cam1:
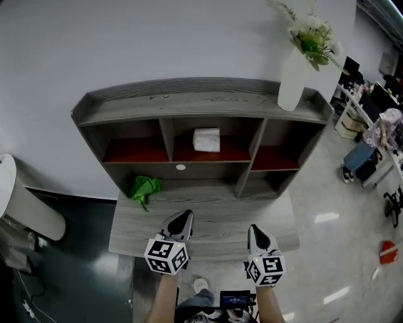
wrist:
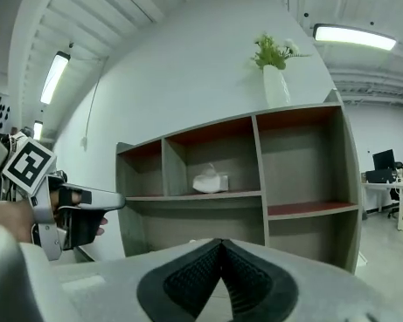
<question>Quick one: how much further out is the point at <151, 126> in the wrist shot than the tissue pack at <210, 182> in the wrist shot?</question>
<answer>around 0.300 m</answer>
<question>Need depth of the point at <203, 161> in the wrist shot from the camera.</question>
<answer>around 0.528 m</answer>
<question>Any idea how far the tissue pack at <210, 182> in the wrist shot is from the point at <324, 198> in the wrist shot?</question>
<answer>around 0.384 m</answer>
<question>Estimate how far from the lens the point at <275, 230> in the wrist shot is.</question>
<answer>around 0.361 m</answer>
